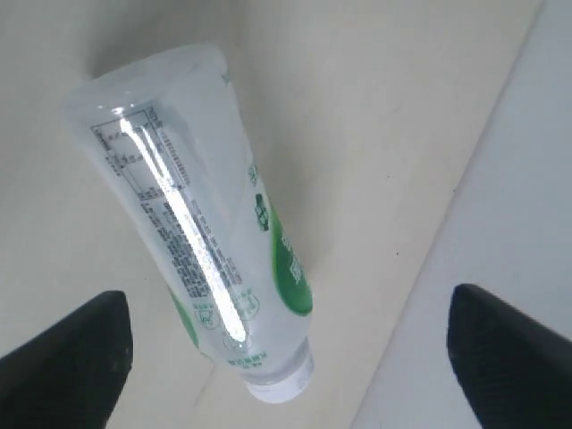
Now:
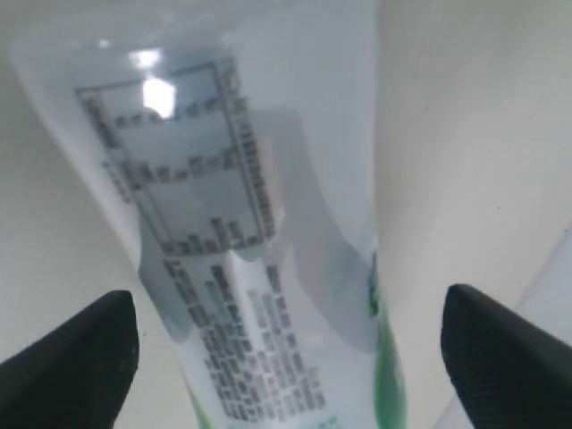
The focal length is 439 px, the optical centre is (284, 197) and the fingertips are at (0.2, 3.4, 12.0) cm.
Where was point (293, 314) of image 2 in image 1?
[211, 226]
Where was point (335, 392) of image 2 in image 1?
[247, 273]
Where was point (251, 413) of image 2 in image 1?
[202, 290]
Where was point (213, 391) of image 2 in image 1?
[180, 282]
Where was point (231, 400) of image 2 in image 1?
[190, 285]
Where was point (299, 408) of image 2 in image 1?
[228, 284]
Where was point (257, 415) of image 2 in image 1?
[206, 291]
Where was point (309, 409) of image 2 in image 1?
[233, 284]
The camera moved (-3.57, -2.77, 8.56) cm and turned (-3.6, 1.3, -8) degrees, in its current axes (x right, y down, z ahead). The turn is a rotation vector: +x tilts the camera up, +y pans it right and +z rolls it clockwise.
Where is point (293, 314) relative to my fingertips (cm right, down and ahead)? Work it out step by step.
Match in image 1: (211, 226)
Lens distortion: small
Without the rotation = (211, 226) rotated by (3.6, -1.3, 8) degrees = (199, 187)
Shift in y = 187 - 314 = -127 px
Pixels from centre = 187 - 197 = -10 px
Depth = (focal length * move down - pixels from centre * move ahead) / shift = (439 * (-2.77) - (-10) * 8.56) / (-127) = (-1216.03 - (-85.6)) / (-127) = -1130.43 / (-127) = 8.9 cm
Right of the camera = (x - centre x) * depth / focal length = (293 - 284) * 8.9 / 439 = 0.2 cm
Down from the camera = (y - centre y) * depth / focal length = (314 - 197) * 8.9 / 439 = 2.4 cm
From the fingertips = (right, down, depth) - fingertips = (0.2, 2.4, 8.9) - (0.2, 3.4, 12.0) = (0.0, -1.0, -3.1) cm
Would the fingertips close on that exact spot? no
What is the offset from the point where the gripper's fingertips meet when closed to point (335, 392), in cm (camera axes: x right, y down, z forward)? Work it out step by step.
Match in image 1: (247, 273)
Lens distortion: small
Without the rotation = (247, 273) rotated by (3.6, -1.3, 8) degrees = (229, 239)
Shift in y = 239 - 392 = -153 px
Pixels from centre = 239 - 197 = 42 px
Depth = (focal length * move down - pixels from centre * move ahead) / shift = (439 * (-2.77) - 42 * 8.56) / (-153) = (-1216.03 - 359.52) / (-153) = -1575.55 / (-153) = 10.3 cm
Right of the camera = (x - centre x) * depth / focal length = (335 - 284) * 10.3 / 439 = 1.2 cm
Down from the camera = (y - centre y) * depth / focal length = (392 - 197) * 10.3 / 439 = 4.6 cm
From the fingertips = (right, down, depth) - fingertips = (1.2, 4.6, 10.3) - (0.2, 3.4, 12.0) = (1.0, 1.2, -1.7) cm
Would the fingertips close on that exact spot? yes
